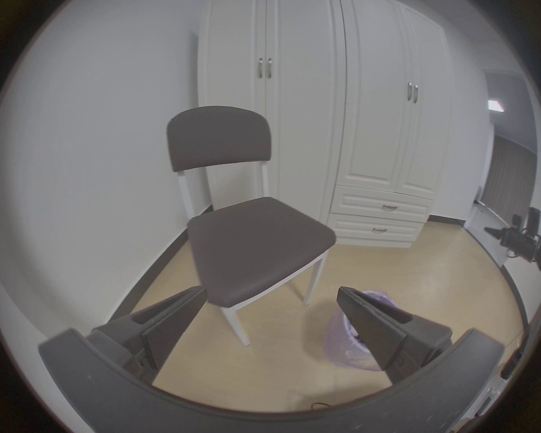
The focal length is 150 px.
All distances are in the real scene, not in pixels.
Quick check: how far is pixel [356, 228] from pixel [300, 144]?
0.657m
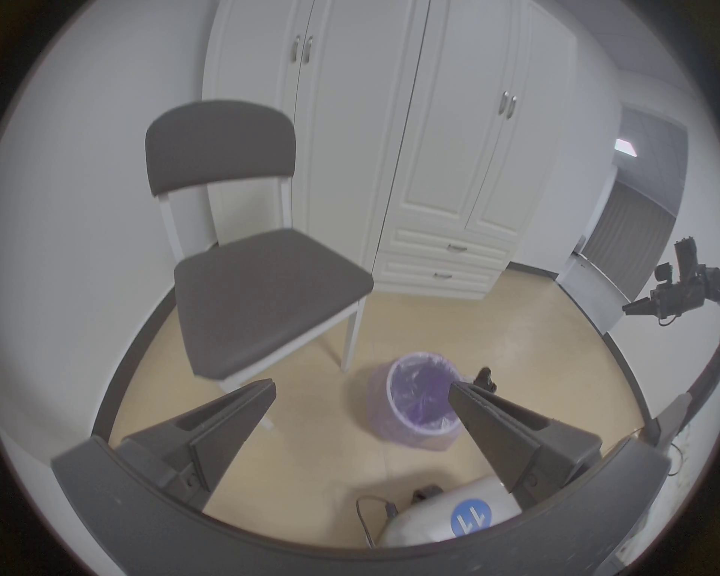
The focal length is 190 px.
Quick check: how far is pixel [275, 131] from pixel [380, 207]?
0.495m
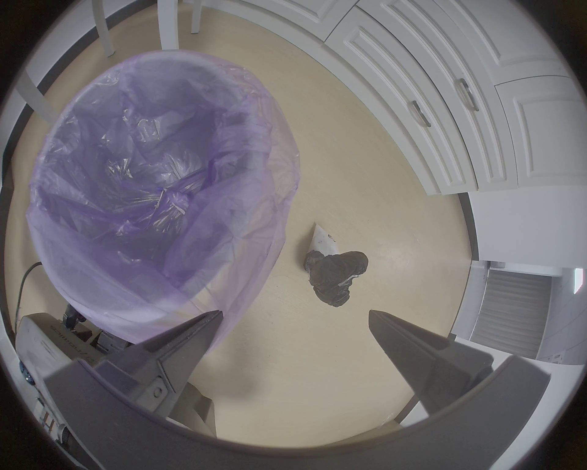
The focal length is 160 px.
Quick check: how far is pixel [364, 137] from pixel [334, 133]?
0.140m
